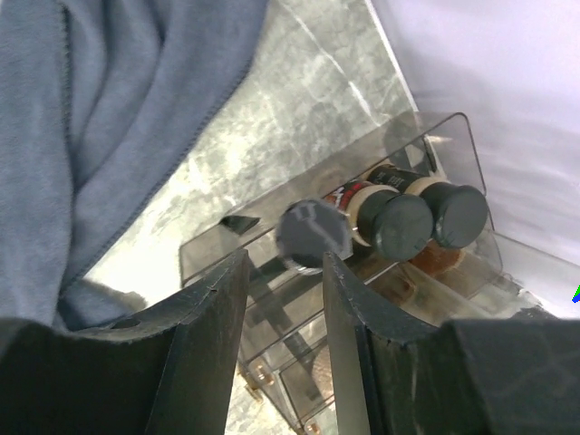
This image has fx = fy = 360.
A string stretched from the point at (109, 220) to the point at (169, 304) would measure 18.1 cm.
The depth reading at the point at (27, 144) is 20.5 cm.
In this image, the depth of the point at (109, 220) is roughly 24.1 cm.
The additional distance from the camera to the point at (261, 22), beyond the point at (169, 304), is 13.9 cm.
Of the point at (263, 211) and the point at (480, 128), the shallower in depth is the point at (263, 211).
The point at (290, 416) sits 28.1 cm from the camera.
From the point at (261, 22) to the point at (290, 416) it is 28.9 cm.
